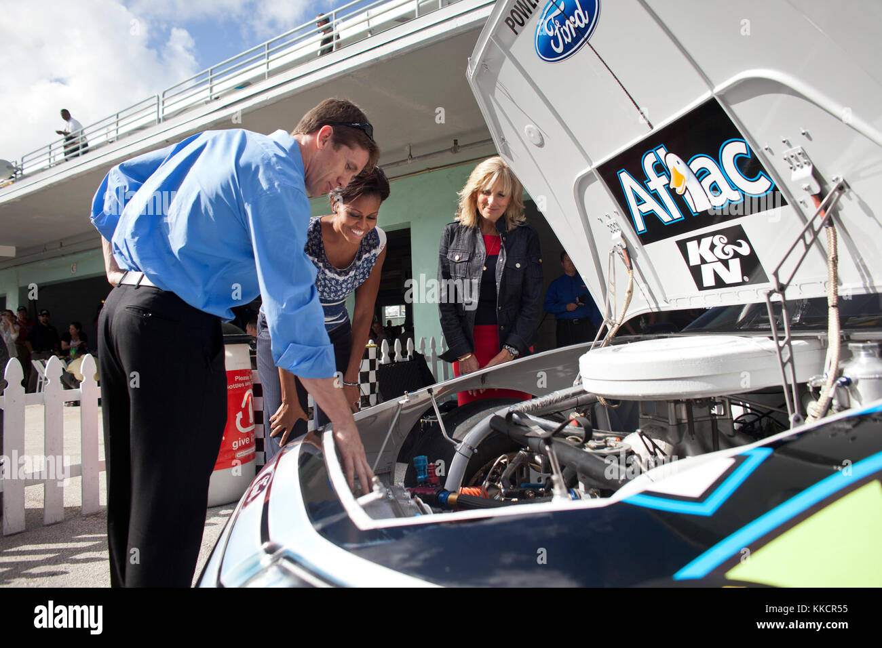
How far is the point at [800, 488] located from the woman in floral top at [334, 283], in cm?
187.5 centimetres
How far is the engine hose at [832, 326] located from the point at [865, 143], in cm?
42.4 centimetres
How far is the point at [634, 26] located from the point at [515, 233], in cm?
140.2 centimetres
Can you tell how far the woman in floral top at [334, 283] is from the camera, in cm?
246.6 centimetres
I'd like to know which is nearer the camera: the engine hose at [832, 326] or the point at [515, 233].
the engine hose at [832, 326]
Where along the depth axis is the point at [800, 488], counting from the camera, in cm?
99.8 centimetres
